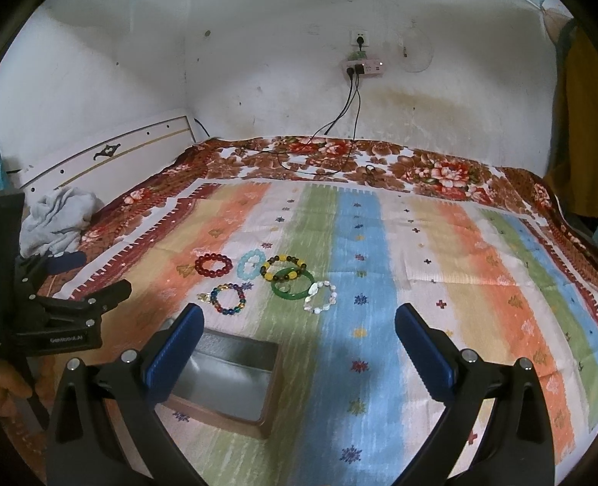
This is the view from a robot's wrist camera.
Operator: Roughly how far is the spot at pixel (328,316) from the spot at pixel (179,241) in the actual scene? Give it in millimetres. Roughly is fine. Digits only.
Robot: 377
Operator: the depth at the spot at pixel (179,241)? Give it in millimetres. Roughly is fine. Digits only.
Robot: 498
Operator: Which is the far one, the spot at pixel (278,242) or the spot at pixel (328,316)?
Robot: spot at pixel (278,242)
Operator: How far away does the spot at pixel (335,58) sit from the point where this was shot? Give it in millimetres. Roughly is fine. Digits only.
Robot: 838
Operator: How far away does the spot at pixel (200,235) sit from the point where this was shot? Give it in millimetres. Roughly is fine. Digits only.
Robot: 519
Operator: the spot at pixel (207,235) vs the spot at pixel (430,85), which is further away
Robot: spot at pixel (430,85)
